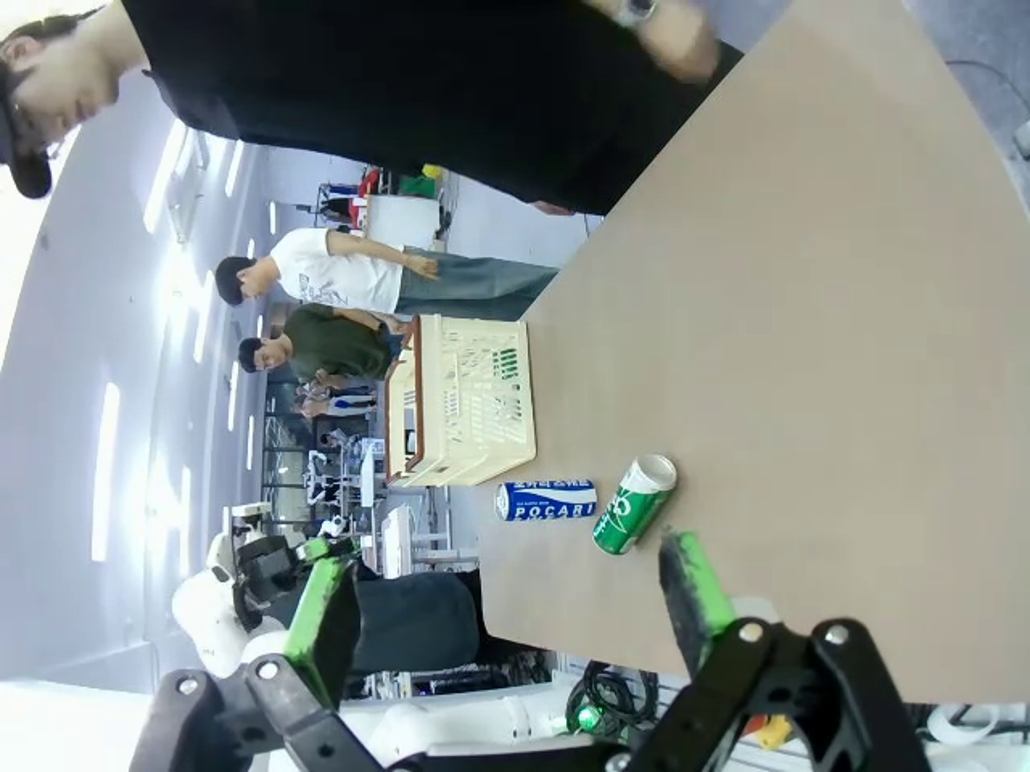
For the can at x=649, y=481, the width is 0.05 metres.
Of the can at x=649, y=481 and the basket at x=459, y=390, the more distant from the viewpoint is the basket.
